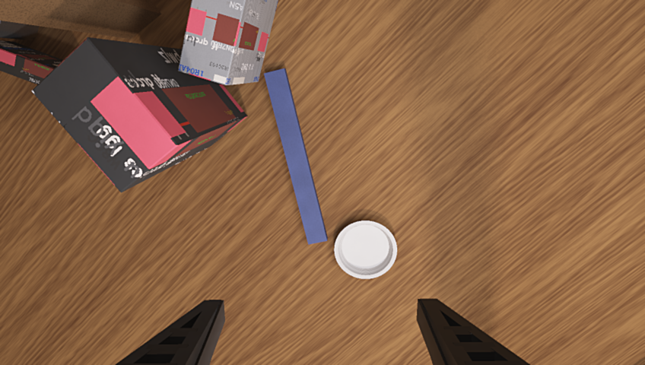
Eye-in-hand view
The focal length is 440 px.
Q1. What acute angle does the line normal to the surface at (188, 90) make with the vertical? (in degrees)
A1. 90°

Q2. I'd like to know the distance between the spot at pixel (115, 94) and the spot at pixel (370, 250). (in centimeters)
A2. 28 cm

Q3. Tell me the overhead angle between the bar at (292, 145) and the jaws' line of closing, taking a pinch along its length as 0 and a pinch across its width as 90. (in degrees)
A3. 77°

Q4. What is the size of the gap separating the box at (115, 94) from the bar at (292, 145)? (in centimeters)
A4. 3 cm

